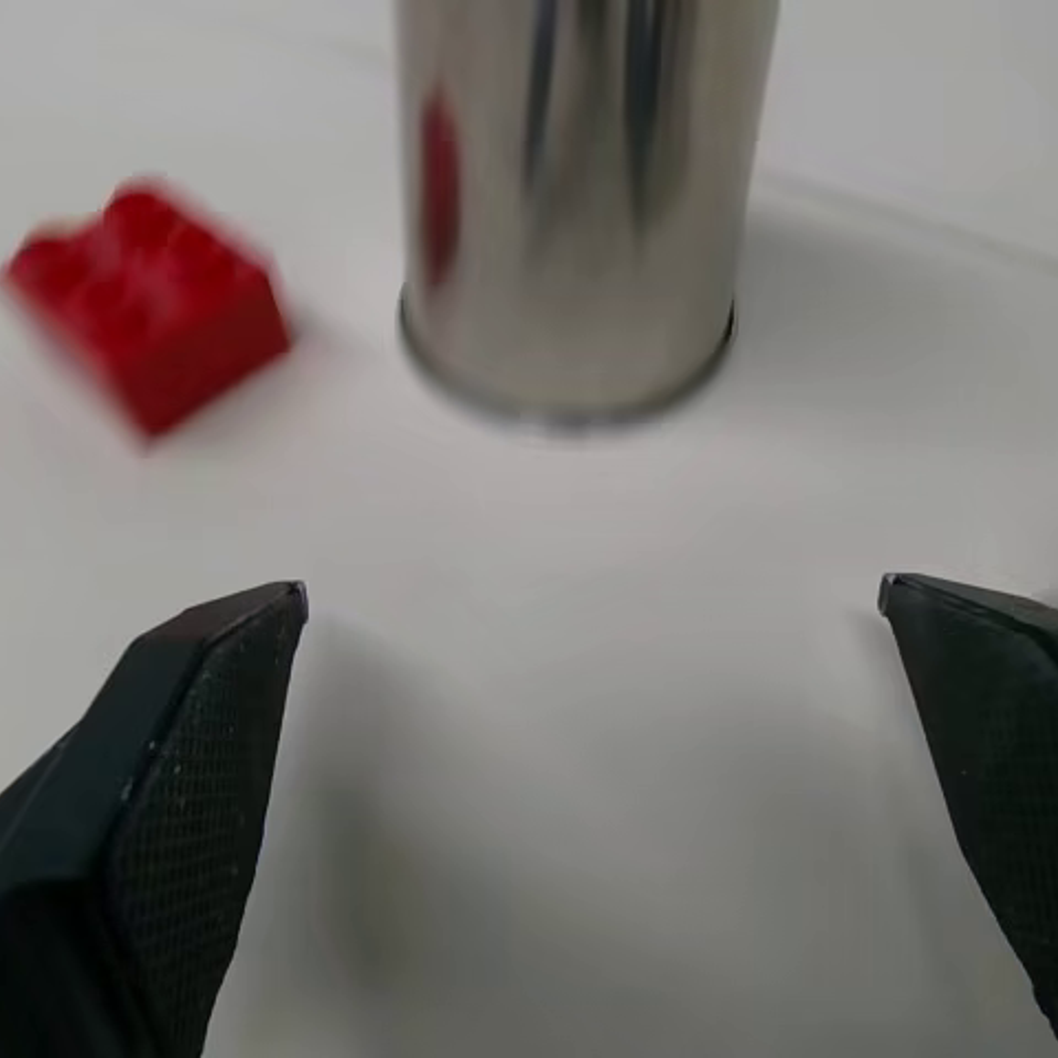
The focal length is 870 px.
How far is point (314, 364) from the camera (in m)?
0.166
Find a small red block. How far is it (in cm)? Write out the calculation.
Pixel: (148, 303)
Edge pixels: (85, 223), (234, 382)
Size in pixels = √((234 − 85)² + (382 − 223)²) = 218 px
True size ≈ 3.7 cm
Depth = focal length × true size ÷ size in pixels = 870 × 3.7 ÷ 218 = 14.8 cm
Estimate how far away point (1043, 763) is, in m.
0.072
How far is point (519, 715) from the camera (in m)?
0.119
